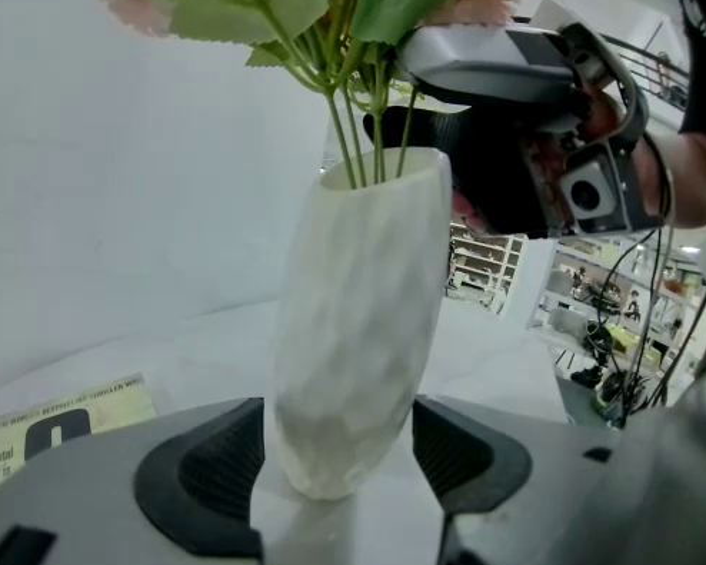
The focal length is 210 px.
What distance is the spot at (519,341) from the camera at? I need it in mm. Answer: I'd say 420 millimetres.
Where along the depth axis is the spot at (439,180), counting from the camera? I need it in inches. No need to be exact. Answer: Estimated at 3 inches.
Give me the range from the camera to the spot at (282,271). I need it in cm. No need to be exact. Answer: Roughly 44 centimetres.
